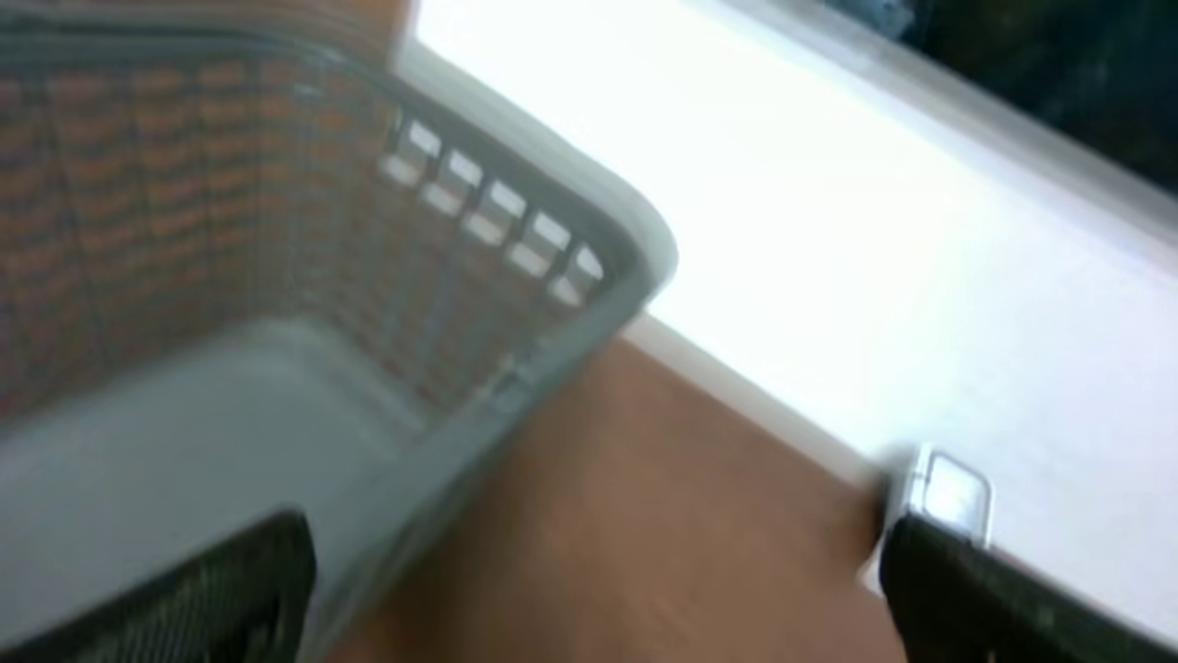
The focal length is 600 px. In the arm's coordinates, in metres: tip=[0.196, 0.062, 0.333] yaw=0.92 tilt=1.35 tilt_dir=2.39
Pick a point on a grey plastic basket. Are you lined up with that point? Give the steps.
Grey plastic basket: pixel (321, 256)
Where the gripper would land if lowered straight down: below the picture
Offset right in the picture ≈ -0.127 m
Offset up in the picture ≈ 0.330 m
Picture right, in the arm's axes = (cos(yaw), sin(yaw)) = (cos(0.92), sin(0.92)) = (0.606, 0.796)
Picture up, in the arm's axes = (-sin(yaw), cos(yaw)) = (-0.796, 0.606)
Move = offset right × picture right + offset up × picture up = -0.127 × (0.606, 0.796) + 0.330 × (-0.796, 0.606) = (-0.340, 0.099) m
Target = tip + move = (0.196, 0.062) + (-0.340, 0.099) = (-0.144, 0.161) m
Length of the move = √((-0.340)² + 0.099²) = 0.354 m
Lined up (within 0.02 m)? 0.354 ≥ 0.02, so no
